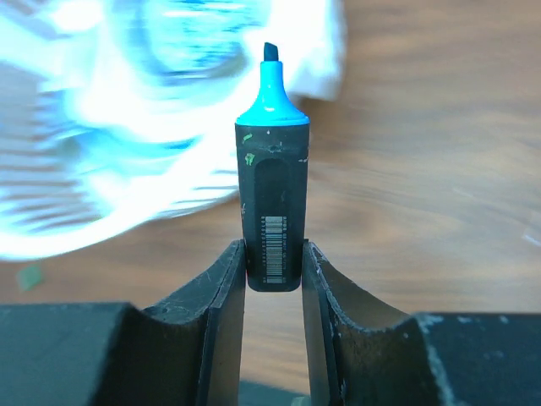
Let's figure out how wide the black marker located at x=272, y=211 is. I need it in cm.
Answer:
3 centimeters
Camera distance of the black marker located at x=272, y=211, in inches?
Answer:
5 inches
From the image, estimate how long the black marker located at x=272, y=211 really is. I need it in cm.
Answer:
10 centimeters
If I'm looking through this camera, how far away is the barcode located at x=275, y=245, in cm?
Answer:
14 centimeters
